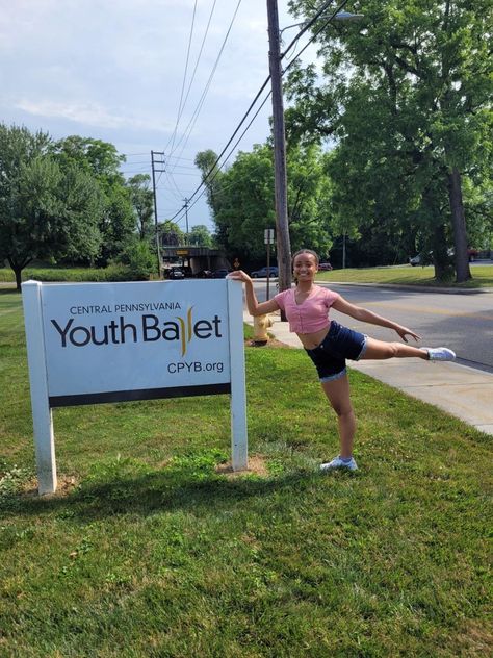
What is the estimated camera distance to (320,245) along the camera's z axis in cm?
5600

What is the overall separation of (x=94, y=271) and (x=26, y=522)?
5562 centimetres

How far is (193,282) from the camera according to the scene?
382cm

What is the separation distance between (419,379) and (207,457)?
12.2ft

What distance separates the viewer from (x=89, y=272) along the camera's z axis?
55.9 metres

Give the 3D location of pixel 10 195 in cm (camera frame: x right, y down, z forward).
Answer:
(-1668, -947, 3788)

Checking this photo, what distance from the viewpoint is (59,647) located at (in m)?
2.16

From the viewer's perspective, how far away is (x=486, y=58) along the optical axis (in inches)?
944

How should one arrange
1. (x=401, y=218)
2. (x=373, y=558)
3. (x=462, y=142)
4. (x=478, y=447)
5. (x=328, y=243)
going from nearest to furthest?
(x=373, y=558), (x=478, y=447), (x=462, y=142), (x=401, y=218), (x=328, y=243)

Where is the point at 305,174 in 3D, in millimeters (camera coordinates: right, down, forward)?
(5398, -14187, 49125)

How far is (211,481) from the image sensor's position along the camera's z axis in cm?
371

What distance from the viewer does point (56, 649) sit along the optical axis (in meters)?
2.15

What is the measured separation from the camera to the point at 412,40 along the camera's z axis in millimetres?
24891

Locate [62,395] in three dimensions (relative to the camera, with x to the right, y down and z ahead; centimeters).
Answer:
(-126, 45, 368)

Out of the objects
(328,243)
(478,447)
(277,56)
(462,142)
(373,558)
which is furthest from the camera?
(328,243)

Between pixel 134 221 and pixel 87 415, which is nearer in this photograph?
pixel 87 415

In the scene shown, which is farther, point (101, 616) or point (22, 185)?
point (22, 185)

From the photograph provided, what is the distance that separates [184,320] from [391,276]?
35.3 meters

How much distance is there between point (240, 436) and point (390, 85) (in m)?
26.7

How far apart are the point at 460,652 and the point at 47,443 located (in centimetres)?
274

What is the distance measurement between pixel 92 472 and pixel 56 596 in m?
1.51

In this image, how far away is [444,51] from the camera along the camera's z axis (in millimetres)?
23438

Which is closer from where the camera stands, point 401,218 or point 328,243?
point 401,218
